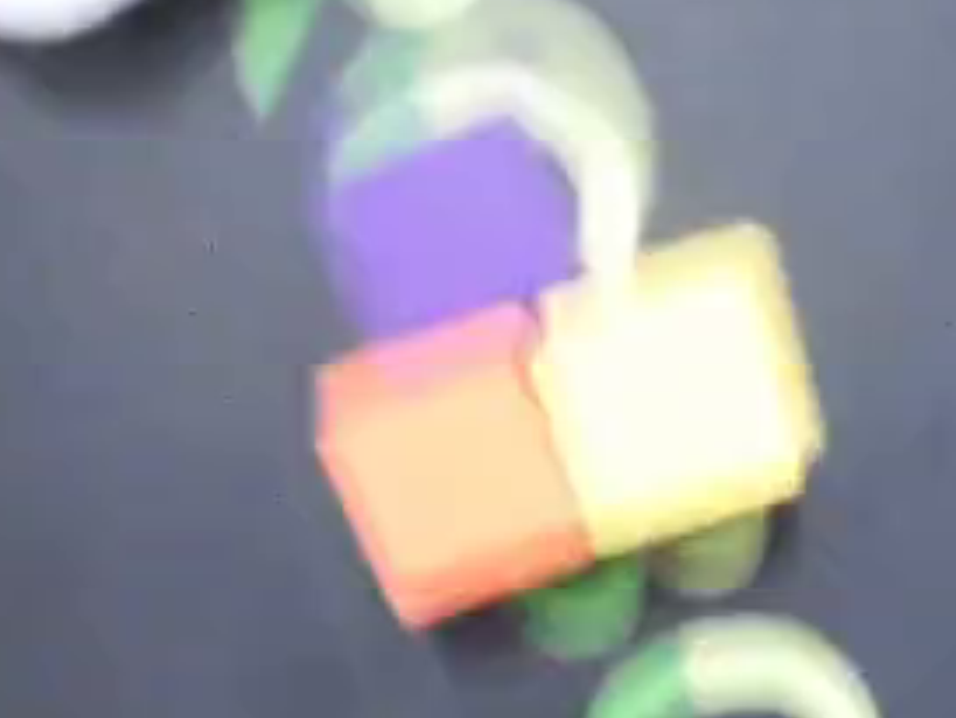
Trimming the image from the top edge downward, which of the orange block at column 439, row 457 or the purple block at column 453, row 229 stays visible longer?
the orange block
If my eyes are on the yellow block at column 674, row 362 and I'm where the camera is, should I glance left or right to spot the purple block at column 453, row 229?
left
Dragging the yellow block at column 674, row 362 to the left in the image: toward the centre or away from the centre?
toward the centre
